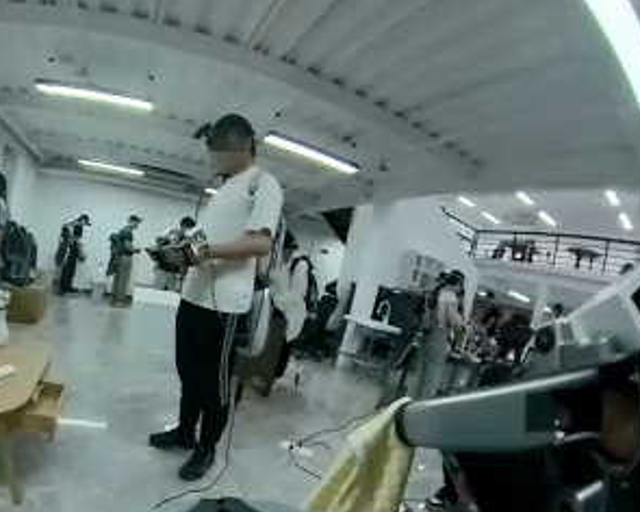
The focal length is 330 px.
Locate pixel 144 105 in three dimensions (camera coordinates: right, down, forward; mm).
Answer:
(-1611, -1574, 2910)

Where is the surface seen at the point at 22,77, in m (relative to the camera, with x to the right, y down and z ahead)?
(-3.067, -2.278, 2.649)

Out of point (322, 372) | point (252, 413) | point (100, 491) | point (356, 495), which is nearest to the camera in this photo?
point (356, 495)

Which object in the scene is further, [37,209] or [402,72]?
[37,209]

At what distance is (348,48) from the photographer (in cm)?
253.5

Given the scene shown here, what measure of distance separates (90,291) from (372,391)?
503.8 centimetres

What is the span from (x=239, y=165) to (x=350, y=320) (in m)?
3.59

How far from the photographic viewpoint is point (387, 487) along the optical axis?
0.16 m

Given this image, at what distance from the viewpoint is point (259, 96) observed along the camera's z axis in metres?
3.42

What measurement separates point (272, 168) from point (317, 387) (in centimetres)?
341.9

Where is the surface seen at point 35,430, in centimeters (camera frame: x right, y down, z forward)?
(-104.0, 61.9, 79.9)

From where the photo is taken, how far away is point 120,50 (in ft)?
8.29

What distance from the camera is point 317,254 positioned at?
6124mm

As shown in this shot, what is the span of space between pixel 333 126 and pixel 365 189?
172.3 cm

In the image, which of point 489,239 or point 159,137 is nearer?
point 159,137

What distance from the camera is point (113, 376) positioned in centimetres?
220.1

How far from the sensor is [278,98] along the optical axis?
3424 mm

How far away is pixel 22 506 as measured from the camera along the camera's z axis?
678 mm

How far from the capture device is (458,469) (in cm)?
17.6

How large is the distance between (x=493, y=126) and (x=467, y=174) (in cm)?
89.2

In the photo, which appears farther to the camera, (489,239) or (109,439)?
(489,239)

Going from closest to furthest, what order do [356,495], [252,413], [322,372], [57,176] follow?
[356,495]
[252,413]
[322,372]
[57,176]

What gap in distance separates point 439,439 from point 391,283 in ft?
18.27
